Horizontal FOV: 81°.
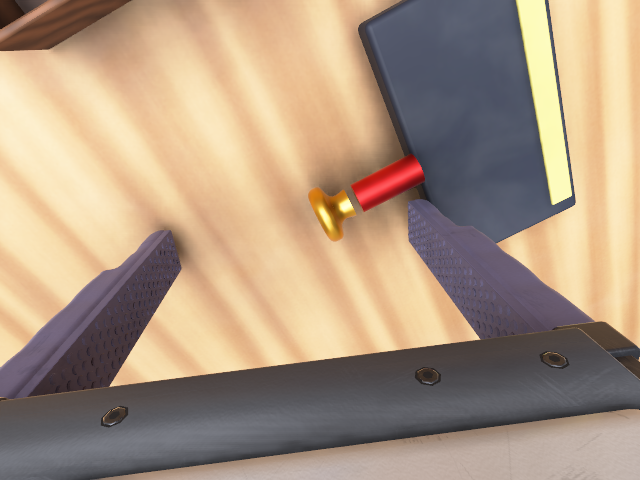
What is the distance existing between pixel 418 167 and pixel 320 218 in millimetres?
54

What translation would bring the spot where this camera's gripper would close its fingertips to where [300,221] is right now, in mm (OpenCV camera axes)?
(4, -8, 9)

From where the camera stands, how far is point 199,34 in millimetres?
167

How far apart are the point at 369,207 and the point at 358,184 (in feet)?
0.04

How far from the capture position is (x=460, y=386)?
6.7cm

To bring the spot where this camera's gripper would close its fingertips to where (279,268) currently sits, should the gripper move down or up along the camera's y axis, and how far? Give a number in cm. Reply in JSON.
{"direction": "down", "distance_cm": 2.0}

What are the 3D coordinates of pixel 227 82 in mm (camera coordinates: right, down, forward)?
(-44, -74, 178)

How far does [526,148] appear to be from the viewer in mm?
197

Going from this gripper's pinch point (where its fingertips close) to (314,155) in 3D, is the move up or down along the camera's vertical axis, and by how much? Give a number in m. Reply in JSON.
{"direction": "up", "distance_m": 0.042}

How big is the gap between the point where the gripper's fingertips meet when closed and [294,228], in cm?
1.1

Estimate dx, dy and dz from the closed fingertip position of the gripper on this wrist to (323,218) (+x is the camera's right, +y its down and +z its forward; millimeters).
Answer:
(17, -8, -27)

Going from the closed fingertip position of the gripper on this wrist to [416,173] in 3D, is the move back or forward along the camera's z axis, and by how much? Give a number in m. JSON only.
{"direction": "back", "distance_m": 0.024}

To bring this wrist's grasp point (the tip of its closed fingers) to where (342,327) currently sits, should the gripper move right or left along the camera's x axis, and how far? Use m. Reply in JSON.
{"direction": "right", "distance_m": 0.030}

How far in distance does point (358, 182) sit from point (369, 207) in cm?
1.4

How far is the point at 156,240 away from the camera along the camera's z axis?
188 millimetres

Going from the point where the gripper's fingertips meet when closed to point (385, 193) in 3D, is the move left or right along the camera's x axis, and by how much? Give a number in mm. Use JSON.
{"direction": "right", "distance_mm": 47}

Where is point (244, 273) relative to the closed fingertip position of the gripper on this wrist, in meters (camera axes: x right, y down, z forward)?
(-0.031, 0.023, 0.020)

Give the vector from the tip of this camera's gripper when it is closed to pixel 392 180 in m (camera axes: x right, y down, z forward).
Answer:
(0.050, -0.027, -0.024)

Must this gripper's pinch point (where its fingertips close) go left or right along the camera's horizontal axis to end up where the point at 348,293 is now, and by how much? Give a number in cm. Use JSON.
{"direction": "right", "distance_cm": 3.3}

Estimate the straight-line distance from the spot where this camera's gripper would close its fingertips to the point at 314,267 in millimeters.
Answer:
34
